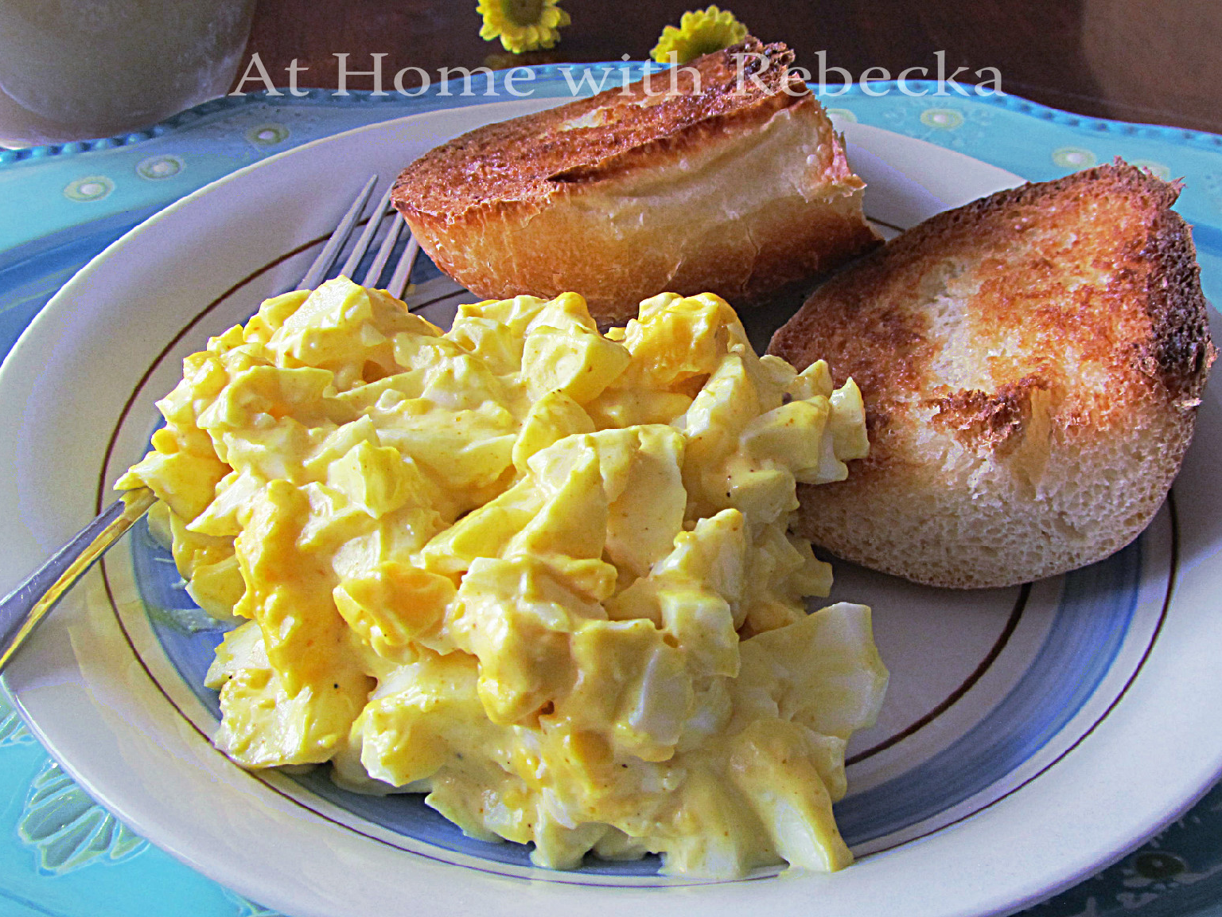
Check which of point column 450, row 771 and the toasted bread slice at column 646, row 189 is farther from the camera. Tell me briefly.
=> The toasted bread slice at column 646, row 189 is farther.
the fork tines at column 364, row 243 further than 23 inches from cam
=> No.
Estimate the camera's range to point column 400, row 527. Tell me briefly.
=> The camera is 9.0 inches from point column 400, row 527.
